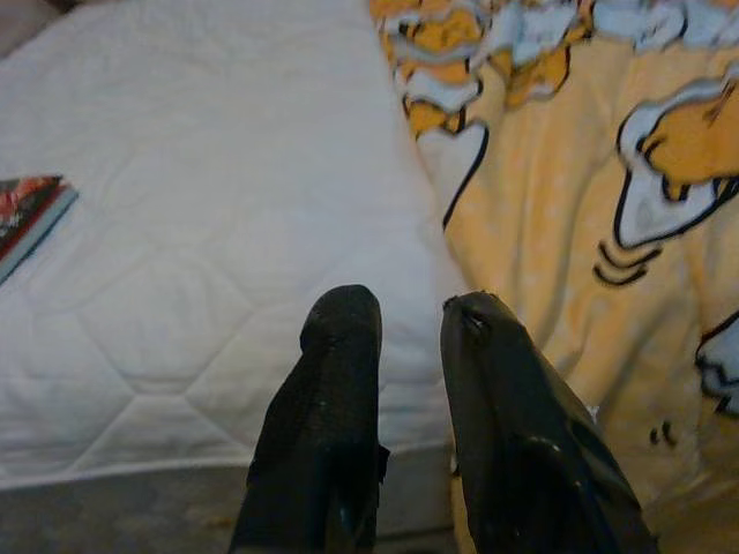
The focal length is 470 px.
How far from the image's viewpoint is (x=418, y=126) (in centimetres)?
43.2

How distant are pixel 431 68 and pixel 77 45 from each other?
2.536ft

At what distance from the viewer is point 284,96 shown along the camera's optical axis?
23.25 inches

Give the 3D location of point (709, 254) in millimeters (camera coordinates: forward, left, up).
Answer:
(312, -223, 15)

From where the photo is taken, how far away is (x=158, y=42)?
33.20 inches

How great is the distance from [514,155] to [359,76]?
296mm

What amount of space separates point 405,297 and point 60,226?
0.368 meters

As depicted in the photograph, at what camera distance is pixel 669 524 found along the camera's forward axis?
0.397m

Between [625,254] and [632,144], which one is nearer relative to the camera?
[625,254]

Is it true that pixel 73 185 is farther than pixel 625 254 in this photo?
Yes

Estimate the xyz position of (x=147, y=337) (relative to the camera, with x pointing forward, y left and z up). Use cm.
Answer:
(36.3, 17.6, -4.6)

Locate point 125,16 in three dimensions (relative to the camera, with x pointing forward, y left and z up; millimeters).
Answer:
(1004, 538, 562)

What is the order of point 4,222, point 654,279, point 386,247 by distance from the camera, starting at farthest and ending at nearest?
point 4,222 > point 386,247 > point 654,279

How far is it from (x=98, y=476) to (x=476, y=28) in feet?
2.040

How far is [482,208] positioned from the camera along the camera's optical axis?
33.9 cm

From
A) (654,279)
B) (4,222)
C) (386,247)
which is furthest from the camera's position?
(4,222)

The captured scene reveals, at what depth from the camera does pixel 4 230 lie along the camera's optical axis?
0.454m

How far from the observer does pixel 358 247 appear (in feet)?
1.256

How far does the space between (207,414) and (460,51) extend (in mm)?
486

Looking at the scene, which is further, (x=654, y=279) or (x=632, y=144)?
(x=632, y=144)

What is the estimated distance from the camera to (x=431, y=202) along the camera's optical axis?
403 mm

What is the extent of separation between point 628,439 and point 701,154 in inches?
8.68

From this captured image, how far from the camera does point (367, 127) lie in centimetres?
50.3
